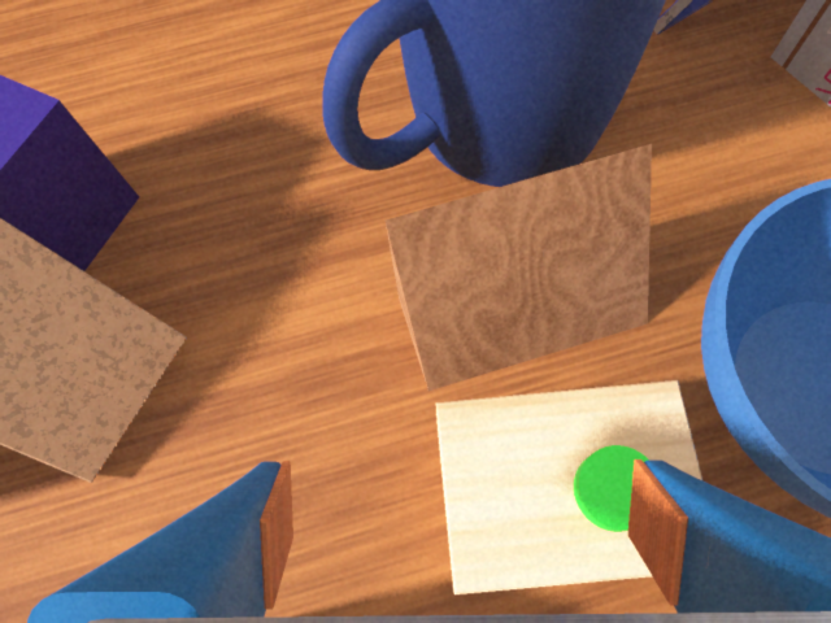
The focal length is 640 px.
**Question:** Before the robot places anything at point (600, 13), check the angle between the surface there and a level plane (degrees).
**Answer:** 90 deg.

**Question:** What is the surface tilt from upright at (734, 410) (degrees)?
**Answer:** 5 deg.

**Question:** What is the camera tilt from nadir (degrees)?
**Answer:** 22 deg.

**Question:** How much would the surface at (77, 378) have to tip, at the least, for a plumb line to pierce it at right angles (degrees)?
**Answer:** 51 deg.

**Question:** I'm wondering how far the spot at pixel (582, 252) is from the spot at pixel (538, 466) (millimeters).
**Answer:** 63 mm.

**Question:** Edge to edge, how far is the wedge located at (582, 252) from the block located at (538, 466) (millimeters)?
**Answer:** 10 mm.

